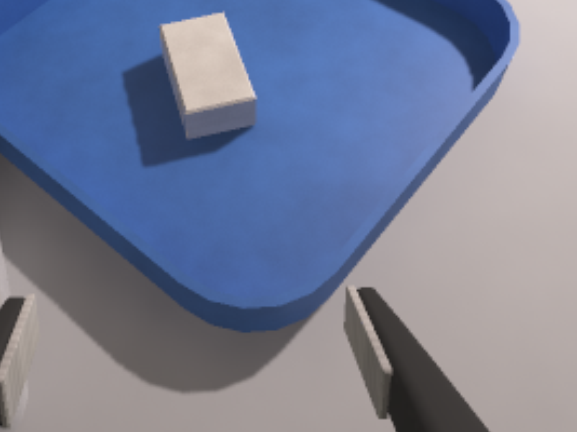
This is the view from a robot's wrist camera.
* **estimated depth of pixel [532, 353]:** 35.6 centimeters
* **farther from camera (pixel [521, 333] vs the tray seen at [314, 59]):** the tray seen at [314, 59]
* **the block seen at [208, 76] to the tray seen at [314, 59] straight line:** 8.1 centimeters
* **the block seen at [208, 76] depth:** 38.9 centimeters
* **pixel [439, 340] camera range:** 35.5 centimeters
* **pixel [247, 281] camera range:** 35.9 centimeters
